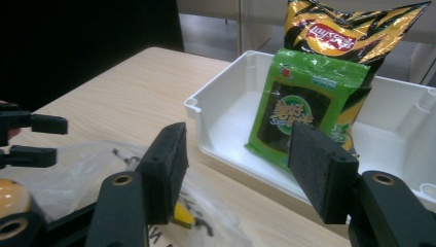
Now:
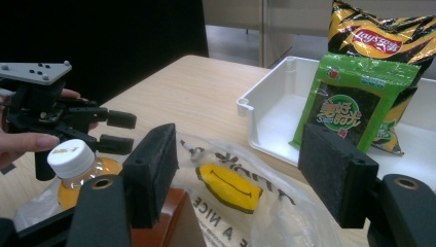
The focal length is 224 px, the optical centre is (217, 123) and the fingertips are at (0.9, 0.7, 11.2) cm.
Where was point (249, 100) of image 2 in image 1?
[198, 100]
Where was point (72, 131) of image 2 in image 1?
out of view
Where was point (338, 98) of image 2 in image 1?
[291, 99]
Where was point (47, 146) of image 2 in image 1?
out of view
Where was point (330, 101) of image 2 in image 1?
[283, 102]
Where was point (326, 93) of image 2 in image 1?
[279, 93]
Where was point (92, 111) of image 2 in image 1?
[10, 116]
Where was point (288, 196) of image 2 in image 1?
[207, 223]
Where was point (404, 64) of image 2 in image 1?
[354, 63]
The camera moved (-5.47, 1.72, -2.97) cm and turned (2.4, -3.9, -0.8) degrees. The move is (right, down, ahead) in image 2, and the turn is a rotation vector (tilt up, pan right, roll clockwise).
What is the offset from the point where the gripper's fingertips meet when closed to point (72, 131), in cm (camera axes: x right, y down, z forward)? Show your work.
Same point in image 1: out of view, so can't triangulate
Depth ≈ 26.3 cm
Right of the camera ≈ -17.2 cm
Down from the camera ≈ 0.9 cm
Offset = (right, down, depth) - fingertips = (-17.2, 0.9, 26.3) - (0.9, 0.7, 11.2) = (-18.1, 0.2, 15.1) cm
Is that point where the fingertips would close? no
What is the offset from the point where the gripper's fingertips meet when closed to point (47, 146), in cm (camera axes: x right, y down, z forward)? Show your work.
Same point in image 1: out of view, so can't triangulate
Depth ≈ 23.8 cm
Right of the camera ≈ -18.3 cm
Down from the camera ≈ 2.4 cm
Offset = (right, down, depth) - fingertips = (-18.3, 2.4, 23.8) - (0.9, 0.7, 11.2) = (-19.2, 1.7, 12.6) cm
Is that point where the fingertips would close? no
